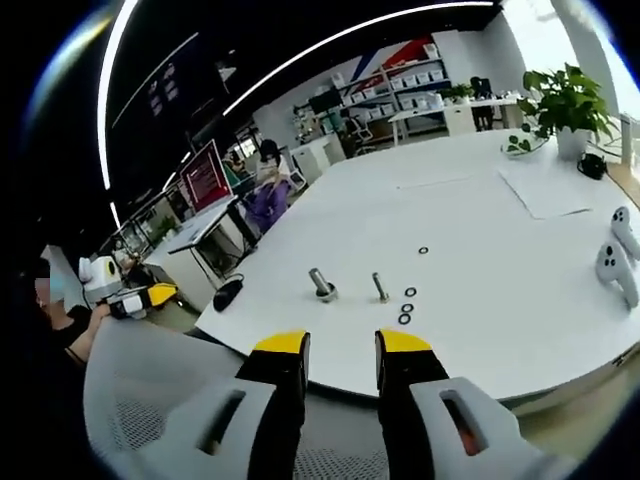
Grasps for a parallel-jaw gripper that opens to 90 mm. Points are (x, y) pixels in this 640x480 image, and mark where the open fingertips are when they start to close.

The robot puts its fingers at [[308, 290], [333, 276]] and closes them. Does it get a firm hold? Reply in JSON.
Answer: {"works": true}

